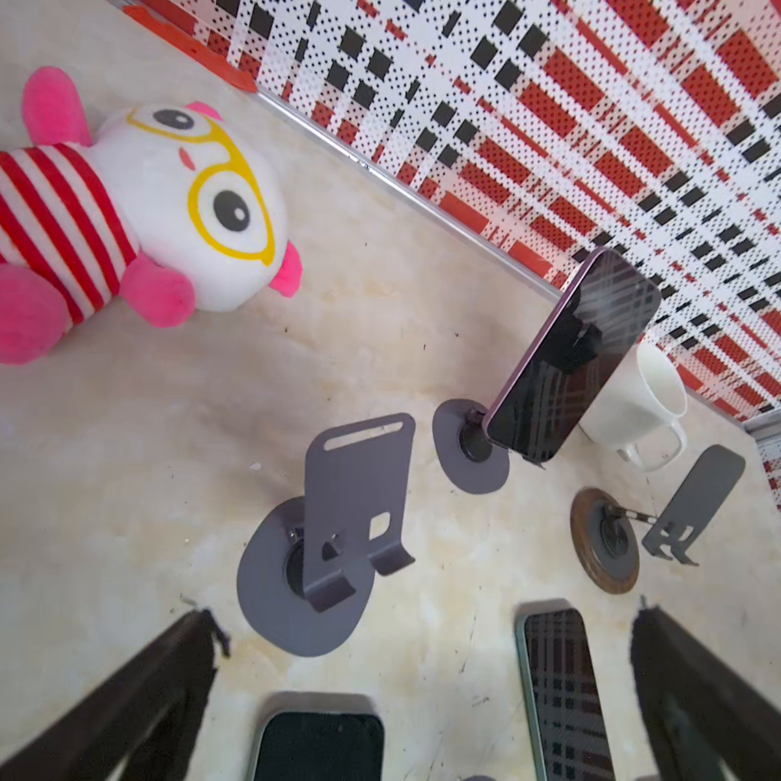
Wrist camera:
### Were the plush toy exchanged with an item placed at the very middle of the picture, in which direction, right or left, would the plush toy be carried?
Right

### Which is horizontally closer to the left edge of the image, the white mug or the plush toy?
The plush toy

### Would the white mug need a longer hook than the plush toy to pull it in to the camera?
Yes

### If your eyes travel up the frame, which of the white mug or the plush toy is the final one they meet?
The plush toy

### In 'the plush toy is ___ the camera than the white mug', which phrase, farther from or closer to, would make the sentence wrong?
Farther from

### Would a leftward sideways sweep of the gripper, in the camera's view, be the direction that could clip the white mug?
No

